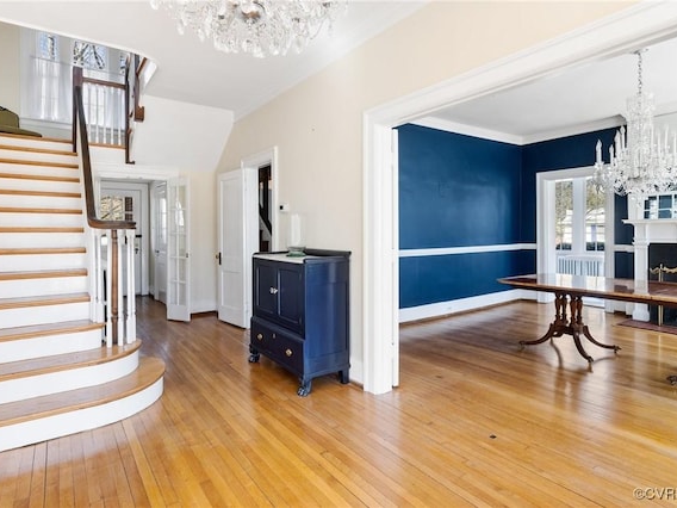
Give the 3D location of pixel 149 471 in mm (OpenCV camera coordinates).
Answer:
(-1011, 1163, 2045)

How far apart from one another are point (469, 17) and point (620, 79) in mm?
3201

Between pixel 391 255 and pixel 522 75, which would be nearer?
pixel 522 75

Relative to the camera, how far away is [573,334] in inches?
157

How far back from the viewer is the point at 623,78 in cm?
444

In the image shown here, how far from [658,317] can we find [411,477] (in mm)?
5075

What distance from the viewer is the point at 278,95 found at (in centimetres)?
433

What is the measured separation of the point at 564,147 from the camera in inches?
264

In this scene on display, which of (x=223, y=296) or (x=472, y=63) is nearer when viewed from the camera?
(x=472, y=63)

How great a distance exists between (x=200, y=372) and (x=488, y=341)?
3.21m

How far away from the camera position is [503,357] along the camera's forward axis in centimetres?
404

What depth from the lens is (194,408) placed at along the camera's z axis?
9.17 ft

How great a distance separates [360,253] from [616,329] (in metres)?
3.97

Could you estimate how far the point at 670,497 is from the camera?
6.19 feet

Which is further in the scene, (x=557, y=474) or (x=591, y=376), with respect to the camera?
(x=591, y=376)

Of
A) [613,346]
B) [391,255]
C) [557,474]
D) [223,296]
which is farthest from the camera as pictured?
[223,296]

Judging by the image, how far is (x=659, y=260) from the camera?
18.1 ft

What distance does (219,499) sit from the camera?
1834mm

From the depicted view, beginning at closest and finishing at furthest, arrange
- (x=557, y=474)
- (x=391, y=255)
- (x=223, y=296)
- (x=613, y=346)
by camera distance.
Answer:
(x=557, y=474)
(x=391, y=255)
(x=613, y=346)
(x=223, y=296)

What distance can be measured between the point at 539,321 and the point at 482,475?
4.11 m

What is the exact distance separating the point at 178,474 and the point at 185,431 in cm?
46

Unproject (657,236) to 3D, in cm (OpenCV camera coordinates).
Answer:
(438, -24, 549)

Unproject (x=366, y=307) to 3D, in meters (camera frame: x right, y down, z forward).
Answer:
(0.22, 0.43, 3.16)
